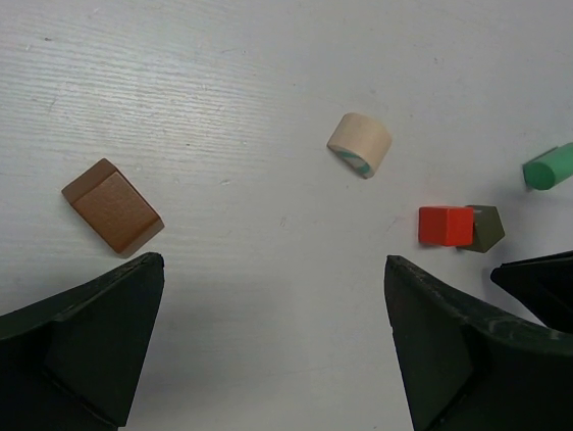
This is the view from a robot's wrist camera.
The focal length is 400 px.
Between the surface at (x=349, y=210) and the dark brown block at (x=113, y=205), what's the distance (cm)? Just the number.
16.6
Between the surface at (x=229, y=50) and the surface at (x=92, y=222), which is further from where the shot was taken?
surface at (x=229, y=50)
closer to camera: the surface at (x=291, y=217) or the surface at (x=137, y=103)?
surface at (x=137, y=103)
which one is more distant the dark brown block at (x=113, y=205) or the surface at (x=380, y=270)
surface at (x=380, y=270)
